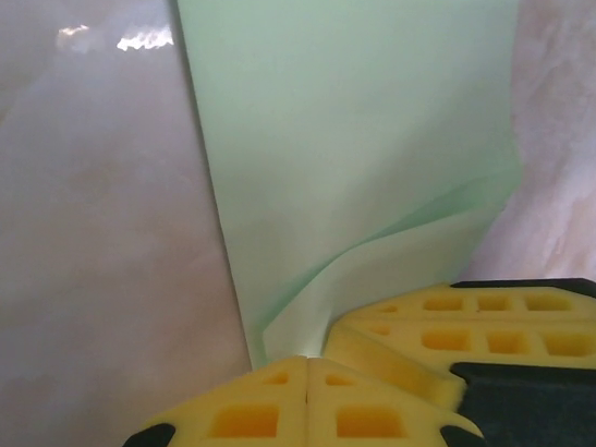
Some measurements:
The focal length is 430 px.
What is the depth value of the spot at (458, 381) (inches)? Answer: That's 2.8 in.
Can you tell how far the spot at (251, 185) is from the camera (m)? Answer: Approximately 0.082 m.
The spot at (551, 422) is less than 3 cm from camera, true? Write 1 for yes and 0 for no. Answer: 0
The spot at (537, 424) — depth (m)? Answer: Its depth is about 0.068 m.
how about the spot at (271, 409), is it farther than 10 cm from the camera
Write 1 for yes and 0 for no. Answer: 0
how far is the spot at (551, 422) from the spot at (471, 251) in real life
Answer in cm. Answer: Somewhere around 8.0 cm.
